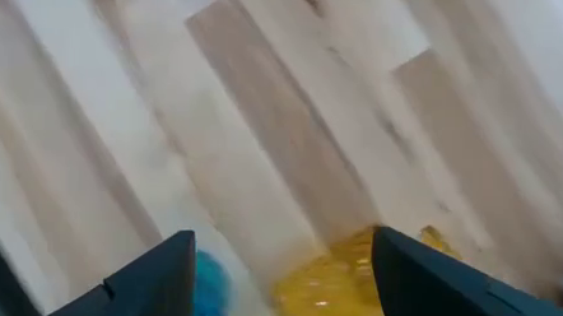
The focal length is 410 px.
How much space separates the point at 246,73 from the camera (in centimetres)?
27.7

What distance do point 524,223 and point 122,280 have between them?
11.48 inches

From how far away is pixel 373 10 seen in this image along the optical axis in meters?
0.286

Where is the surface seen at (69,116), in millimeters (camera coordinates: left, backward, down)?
(141, -264, -28)

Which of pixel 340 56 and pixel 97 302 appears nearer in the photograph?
pixel 97 302

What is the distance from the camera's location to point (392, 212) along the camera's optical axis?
282mm

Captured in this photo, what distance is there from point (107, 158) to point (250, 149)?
95mm

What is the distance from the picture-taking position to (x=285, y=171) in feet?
0.907

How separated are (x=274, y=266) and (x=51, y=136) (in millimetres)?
172

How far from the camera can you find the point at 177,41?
27.3cm

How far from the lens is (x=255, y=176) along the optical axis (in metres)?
0.274

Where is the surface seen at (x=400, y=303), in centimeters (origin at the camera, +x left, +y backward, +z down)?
(-2.6, -9.0, 3.2)

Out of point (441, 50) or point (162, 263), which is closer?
point (162, 263)

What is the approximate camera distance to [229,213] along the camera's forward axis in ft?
0.892

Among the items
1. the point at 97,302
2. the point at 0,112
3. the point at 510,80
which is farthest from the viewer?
the point at 510,80

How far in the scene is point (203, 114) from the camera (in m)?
0.273

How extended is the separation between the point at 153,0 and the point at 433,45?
190 mm

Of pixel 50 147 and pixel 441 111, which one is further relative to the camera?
pixel 441 111

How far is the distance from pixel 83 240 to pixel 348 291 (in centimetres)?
17.3

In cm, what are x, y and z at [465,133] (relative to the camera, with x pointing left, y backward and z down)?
(-12.3, -28.9, -1.6)

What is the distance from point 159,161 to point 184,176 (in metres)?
0.019

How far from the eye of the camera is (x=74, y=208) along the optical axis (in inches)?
10.33

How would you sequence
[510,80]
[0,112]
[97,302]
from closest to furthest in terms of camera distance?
[97,302], [0,112], [510,80]
